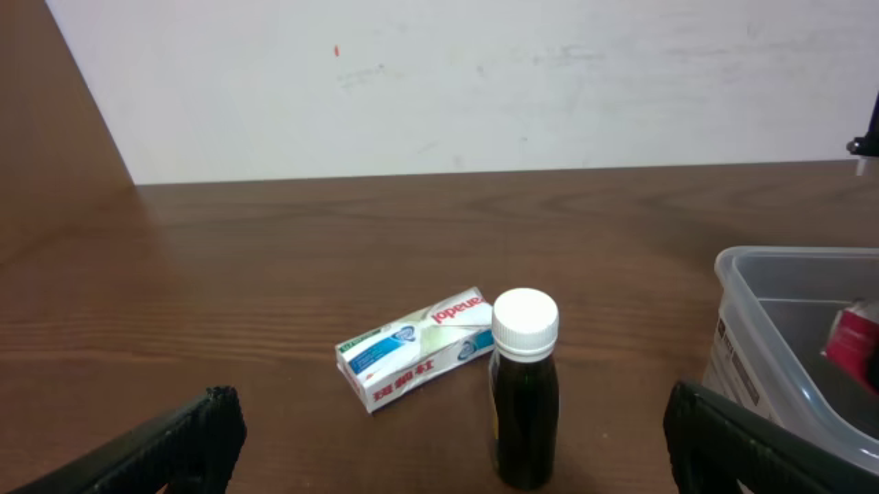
Q1. The white cap: how wide?
A1. 0.03 m.

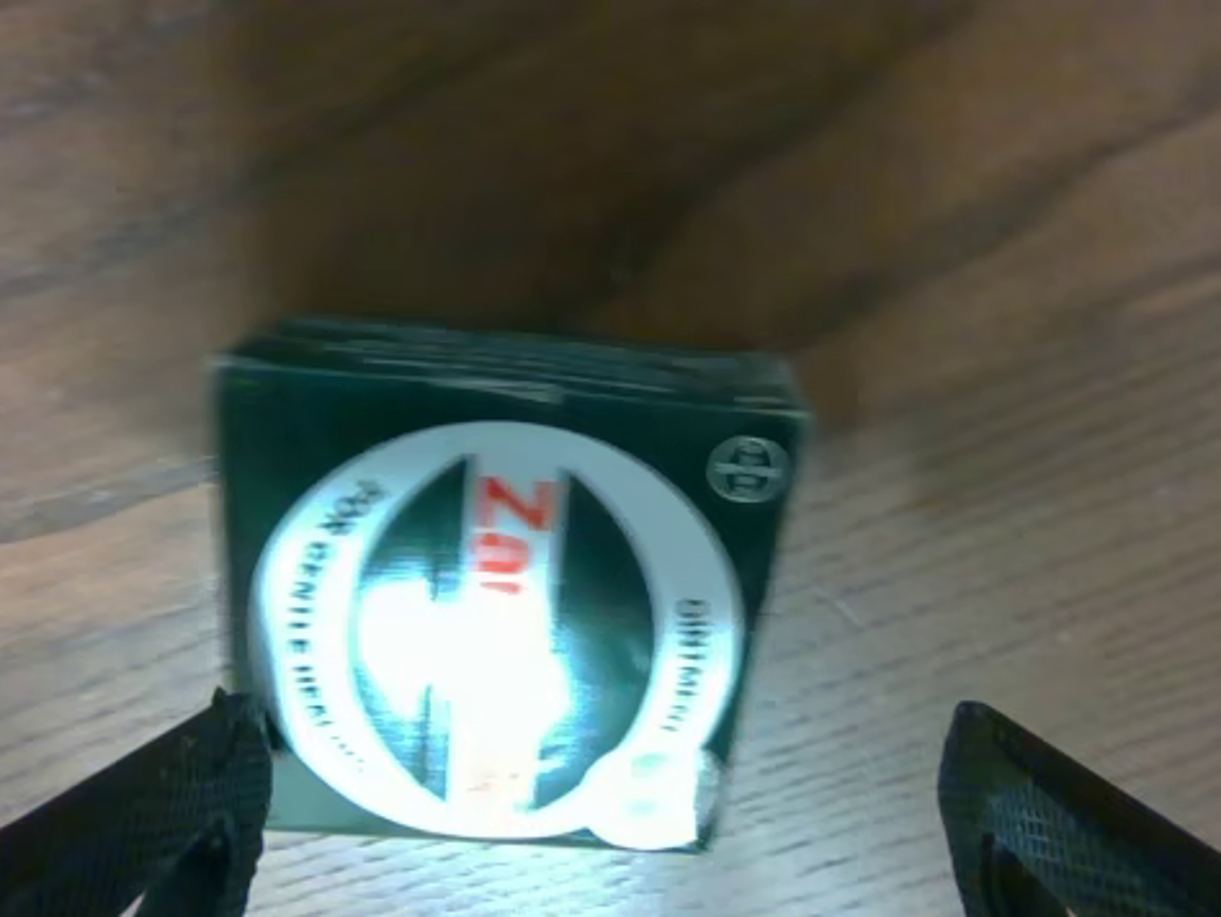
Q2. The small green Zam-Buk box: how wide?
A2. 0.06 m.

